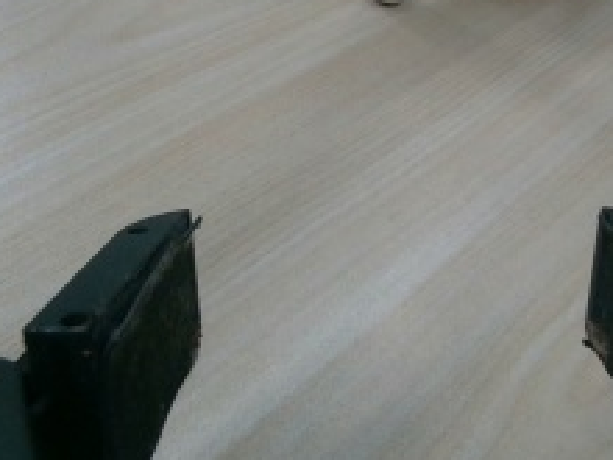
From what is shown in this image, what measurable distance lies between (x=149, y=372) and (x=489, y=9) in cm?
19.9

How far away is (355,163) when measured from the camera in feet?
0.574

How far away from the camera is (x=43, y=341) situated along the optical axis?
68mm

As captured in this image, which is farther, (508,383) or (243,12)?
(243,12)

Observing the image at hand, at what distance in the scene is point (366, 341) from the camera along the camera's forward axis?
0.463 ft

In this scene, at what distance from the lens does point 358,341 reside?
0.463ft

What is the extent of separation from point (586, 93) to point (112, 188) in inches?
6.07

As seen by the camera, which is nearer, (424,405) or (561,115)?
(424,405)

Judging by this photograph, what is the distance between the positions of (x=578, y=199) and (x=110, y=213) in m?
0.130

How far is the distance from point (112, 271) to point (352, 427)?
70 mm

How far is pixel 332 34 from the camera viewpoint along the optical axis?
212 mm

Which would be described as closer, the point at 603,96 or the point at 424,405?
the point at 424,405

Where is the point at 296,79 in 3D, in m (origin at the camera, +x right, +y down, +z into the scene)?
(-0.003, -0.049, 0.196)

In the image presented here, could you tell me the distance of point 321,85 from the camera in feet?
0.641

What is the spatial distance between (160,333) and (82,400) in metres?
0.017

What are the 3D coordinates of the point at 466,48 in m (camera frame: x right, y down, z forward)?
(0.057, -0.065, 0.209)

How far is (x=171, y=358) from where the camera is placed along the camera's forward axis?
90 mm

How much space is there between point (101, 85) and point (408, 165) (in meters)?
0.099

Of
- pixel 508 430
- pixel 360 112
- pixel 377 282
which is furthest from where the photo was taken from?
pixel 360 112

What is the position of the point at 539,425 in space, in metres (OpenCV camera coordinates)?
(0.051, 0.042, 0.130)

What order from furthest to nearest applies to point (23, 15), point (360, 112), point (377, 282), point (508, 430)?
point (23, 15) > point (360, 112) > point (377, 282) > point (508, 430)

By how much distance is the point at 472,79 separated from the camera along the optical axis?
0.653 feet

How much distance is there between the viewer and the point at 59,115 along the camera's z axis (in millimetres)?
183
